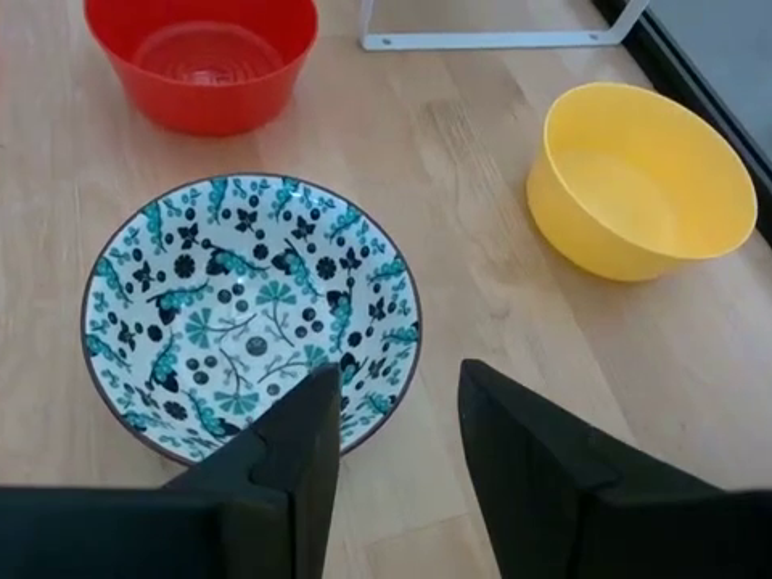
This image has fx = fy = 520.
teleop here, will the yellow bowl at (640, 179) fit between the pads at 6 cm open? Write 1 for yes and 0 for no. 0
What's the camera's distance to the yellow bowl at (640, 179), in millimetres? Depth: 323 mm.
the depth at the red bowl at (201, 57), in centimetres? The depth is 31.8 cm.
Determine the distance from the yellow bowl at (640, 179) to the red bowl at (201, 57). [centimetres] The distance is about 28.2 cm.
